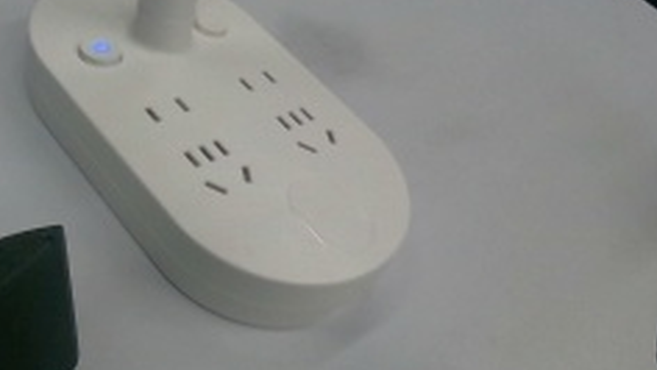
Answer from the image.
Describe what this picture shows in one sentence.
A white power strip with rounded ends, several socket slots and a glowing button sits on a pale grey surface, with a dark object at the lower left edge.
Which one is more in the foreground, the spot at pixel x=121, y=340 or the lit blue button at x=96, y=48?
The spot at pixel x=121, y=340.
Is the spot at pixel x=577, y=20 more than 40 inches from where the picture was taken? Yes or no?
No.
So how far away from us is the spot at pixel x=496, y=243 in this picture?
Around 11.1 inches.
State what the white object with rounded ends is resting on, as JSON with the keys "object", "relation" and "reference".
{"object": "white object with rounded ends", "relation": "on", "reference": "pale grey surface"}
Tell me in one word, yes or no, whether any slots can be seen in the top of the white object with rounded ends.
Yes
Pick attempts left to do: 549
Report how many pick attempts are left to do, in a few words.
549 pick attempts
